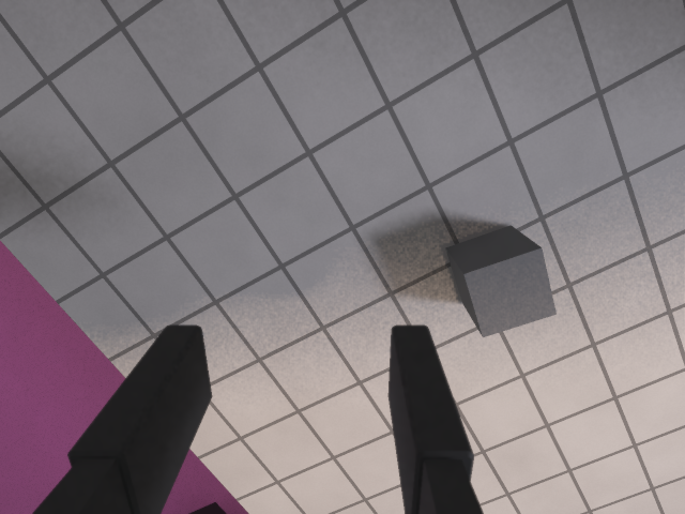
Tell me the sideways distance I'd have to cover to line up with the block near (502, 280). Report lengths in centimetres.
right: 6.6
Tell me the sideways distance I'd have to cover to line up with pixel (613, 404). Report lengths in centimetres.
right: 14.2
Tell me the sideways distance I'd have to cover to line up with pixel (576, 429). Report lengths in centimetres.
right: 12.7
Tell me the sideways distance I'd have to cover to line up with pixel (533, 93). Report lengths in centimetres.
right: 7.9
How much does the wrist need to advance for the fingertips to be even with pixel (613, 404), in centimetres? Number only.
8.9
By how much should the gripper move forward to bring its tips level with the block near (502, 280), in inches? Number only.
2.4
